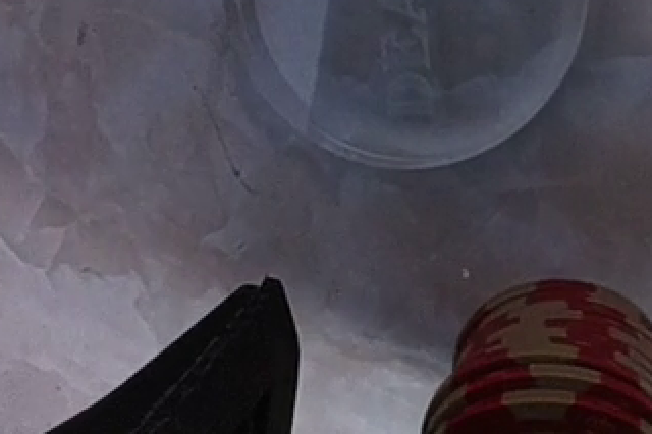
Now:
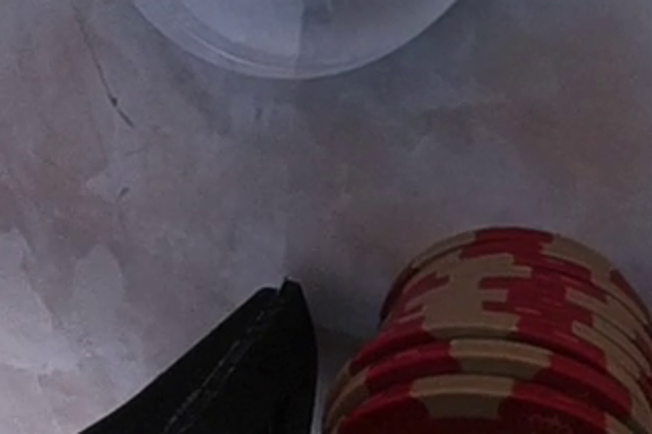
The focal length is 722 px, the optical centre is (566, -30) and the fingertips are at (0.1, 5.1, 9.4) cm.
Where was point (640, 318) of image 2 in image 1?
out of view
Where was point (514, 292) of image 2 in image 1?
[571, 329]
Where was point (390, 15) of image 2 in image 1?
[479, 122]
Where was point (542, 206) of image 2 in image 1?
[589, 265]
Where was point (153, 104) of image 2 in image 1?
[273, 178]
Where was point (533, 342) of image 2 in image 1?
[587, 366]
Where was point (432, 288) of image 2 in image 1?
[507, 326]
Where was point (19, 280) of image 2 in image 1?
[131, 314]
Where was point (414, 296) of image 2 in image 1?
[492, 332]
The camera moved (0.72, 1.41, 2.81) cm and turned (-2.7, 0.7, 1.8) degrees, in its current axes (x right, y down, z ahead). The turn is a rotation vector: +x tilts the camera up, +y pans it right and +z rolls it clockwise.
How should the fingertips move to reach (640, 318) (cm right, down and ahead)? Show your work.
Match in image 1: out of view, so can't triangulate
Depth ≈ 8.8 cm
Right of the camera ≈ 1.0 cm
Down from the camera ≈ 4.7 cm
From the fingertips = (right, down, depth) − fingertips = (1.0, 4.7, 8.8) − (0.1, 5.1, 9.4) = (0.9, -0.4, -0.6) cm
Between the fingers? yes
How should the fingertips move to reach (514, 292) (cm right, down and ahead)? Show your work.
Match in image 1: (571, 329)
Lens distortion: too large to triangulate
Depth ≈ 7.8 cm
Right of the camera ≈ -0.6 cm
Down from the camera ≈ 3.7 cm
From the fingertips = (right, down, depth) − fingertips = (-0.6, 3.7, 7.8) − (0.1, 5.1, 9.4) = (-0.7, -1.4, -1.6) cm
Between the fingers? no
